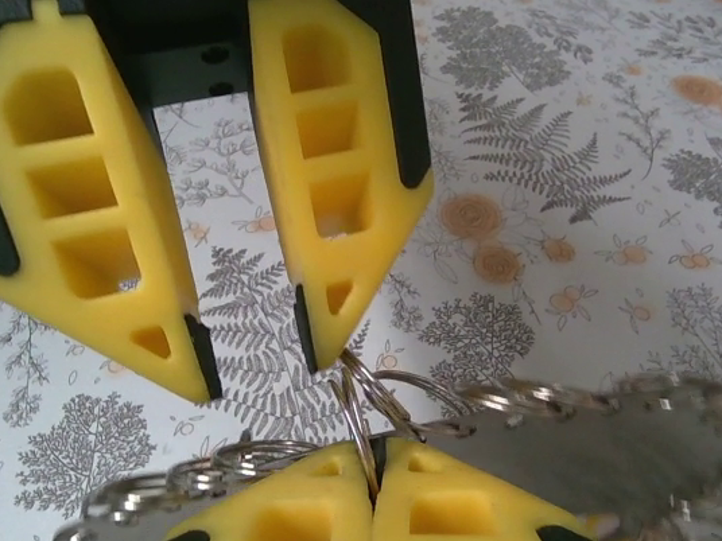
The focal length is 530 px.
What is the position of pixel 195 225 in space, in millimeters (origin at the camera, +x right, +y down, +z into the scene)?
(-106, -29, 340)

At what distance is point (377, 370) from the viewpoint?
268 millimetres

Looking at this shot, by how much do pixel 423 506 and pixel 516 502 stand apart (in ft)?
0.040

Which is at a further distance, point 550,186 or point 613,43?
point 613,43

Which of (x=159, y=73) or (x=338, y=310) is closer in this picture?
(x=338, y=310)

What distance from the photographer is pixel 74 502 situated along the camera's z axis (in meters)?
0.234

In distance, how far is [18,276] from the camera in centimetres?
7.7

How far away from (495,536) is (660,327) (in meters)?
0.258

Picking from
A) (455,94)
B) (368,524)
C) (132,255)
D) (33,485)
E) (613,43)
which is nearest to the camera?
(368,524)

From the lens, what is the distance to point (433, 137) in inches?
15.20

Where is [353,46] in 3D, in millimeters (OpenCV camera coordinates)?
(-1, -36, 84)

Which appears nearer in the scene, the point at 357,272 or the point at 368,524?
the point at 368,524

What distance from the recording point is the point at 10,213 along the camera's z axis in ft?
0.247

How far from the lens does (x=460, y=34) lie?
481mm

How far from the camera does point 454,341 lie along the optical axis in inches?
10.94

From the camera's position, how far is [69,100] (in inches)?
3.14

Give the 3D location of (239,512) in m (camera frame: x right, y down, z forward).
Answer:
(-0.016, 0.031, 0.068)

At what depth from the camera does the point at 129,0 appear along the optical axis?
0.320 ft

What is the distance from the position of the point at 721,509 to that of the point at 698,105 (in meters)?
0.309

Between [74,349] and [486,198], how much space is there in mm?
261

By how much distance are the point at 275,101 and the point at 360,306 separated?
3.6 centimetres

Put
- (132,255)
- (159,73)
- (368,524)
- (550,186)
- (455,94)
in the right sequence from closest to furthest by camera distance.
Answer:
(368,524), (132,255), (159,73), (550,186), (455,94)

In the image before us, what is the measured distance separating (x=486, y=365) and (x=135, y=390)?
0.589ft
